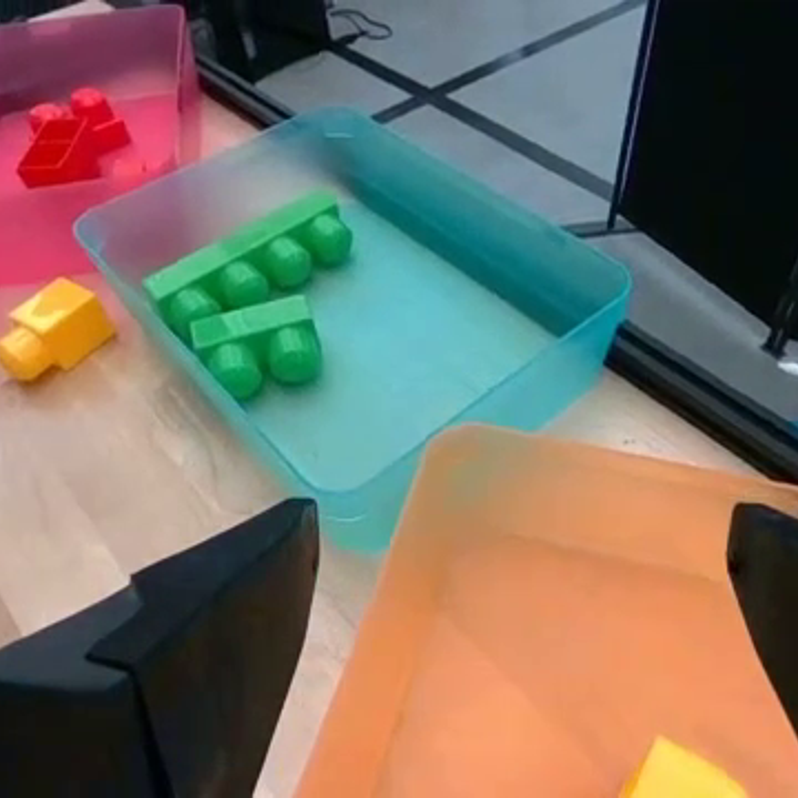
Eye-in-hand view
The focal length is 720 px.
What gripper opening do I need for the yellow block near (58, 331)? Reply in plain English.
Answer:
To grasp the yellow block near (58, 331), the gripper must open about 59 millimeters.
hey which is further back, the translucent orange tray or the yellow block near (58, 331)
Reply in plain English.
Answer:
Depth comparison of the translucent orange tray and the yellow block near (58, 331): the farther is the yellow block.
